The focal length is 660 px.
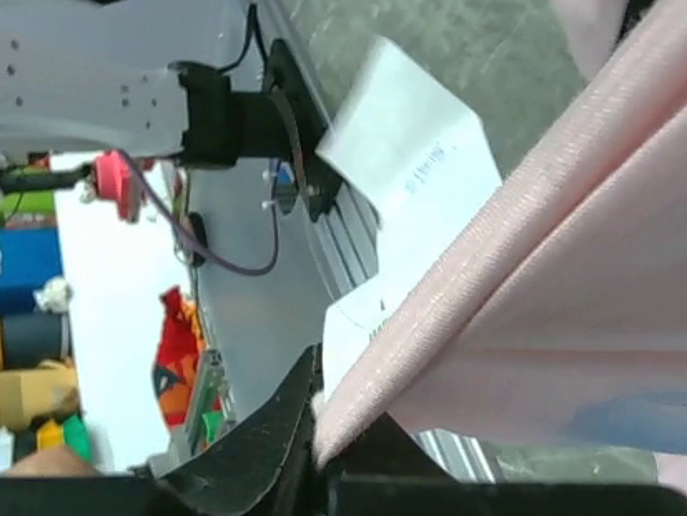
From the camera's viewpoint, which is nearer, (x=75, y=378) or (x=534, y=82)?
(x=534, y=82)

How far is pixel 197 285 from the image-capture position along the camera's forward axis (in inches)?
44.17

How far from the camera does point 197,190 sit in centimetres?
107.2

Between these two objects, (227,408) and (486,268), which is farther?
(227,408)

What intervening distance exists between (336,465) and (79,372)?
2.799 m

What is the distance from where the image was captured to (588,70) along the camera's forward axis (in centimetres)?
30.9

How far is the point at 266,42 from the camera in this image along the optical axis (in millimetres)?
711

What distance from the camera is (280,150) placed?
0.615 metres

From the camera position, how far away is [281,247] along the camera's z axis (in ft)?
2.366

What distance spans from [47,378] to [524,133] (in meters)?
2.728

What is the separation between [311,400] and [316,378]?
0.040ft

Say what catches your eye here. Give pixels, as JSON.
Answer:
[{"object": "white tag", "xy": [410, 158]}]

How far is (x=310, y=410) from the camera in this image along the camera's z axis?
0.336 feet

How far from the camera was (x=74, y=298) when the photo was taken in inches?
108.76

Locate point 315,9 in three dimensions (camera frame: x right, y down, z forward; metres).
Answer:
(-0.026, -0.225, 0.599)

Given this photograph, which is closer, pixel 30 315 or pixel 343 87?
pixel 343 87

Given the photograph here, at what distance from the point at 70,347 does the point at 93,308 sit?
0.235m

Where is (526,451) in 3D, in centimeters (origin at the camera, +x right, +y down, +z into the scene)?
(10.6, 11.3, 37.3)
